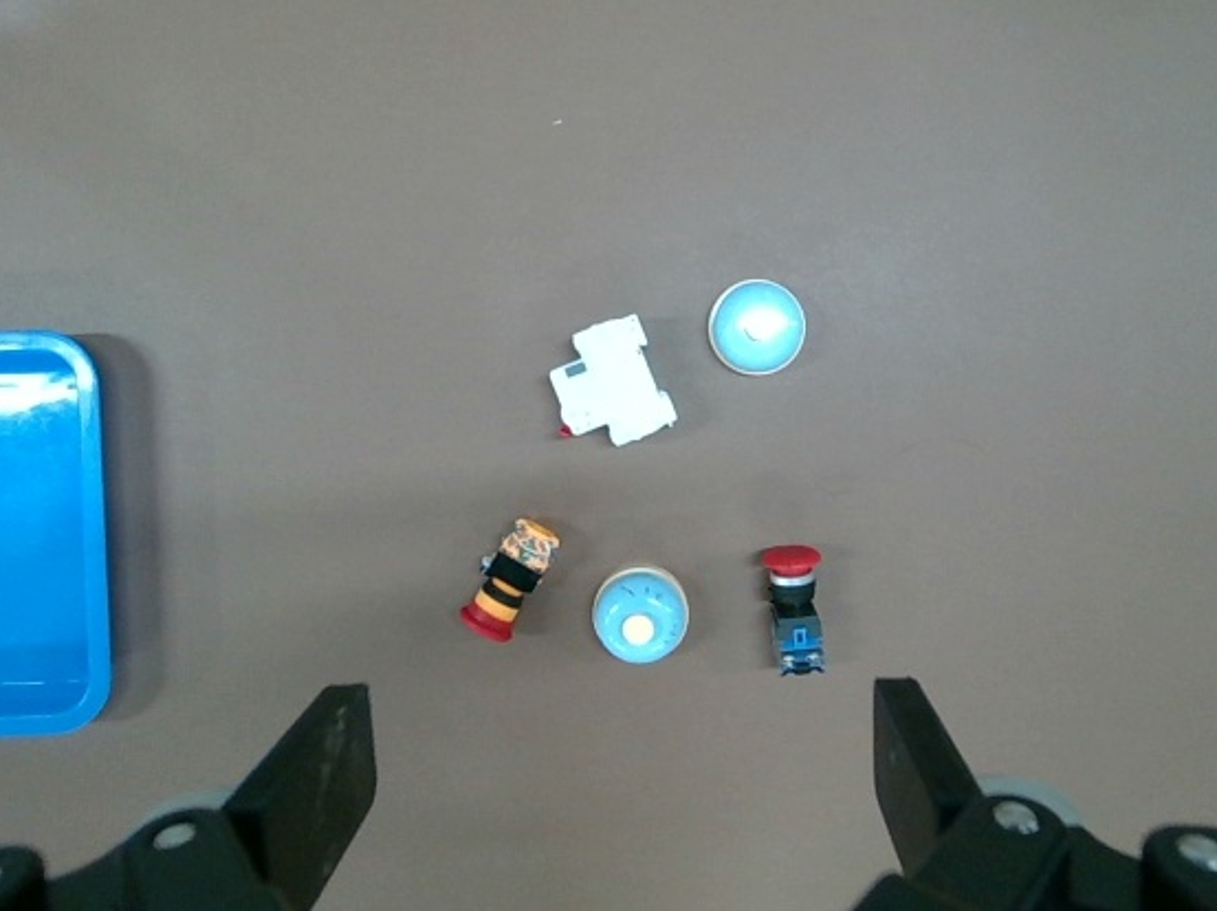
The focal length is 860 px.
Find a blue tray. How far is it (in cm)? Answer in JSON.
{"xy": [40, 615], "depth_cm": 57.6}
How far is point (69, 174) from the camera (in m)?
0.57
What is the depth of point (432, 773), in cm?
58.2
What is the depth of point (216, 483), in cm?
57.8
